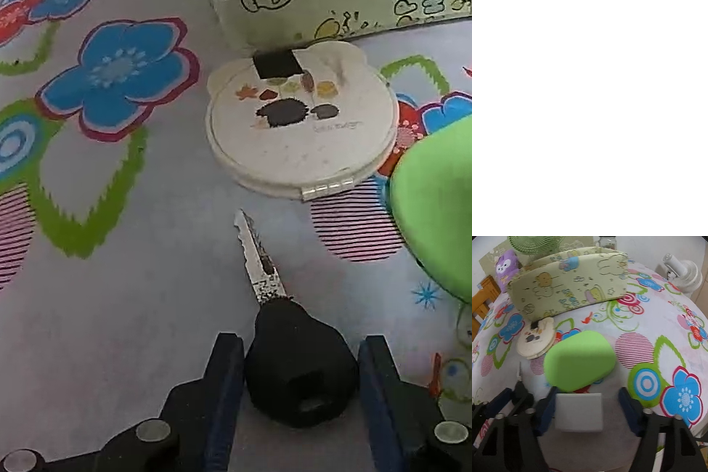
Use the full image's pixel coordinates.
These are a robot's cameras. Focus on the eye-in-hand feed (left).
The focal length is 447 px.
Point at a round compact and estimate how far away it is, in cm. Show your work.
Position in the image: (303, 118)
Endpoints: (210, 143), (396, 103)
Span in pixels = √((396 - 210)² + (143 - 103)²) = 190 px
True span ≈ 7.2 cm
Distance = focal length × true span / span in pixels = 447 × 7.2 / 190 = 16.9 cm
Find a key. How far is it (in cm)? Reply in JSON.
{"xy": [284, 343], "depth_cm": 12.4}
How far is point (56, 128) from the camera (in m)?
0.184
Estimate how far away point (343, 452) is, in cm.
11.4
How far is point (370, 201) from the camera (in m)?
0.154
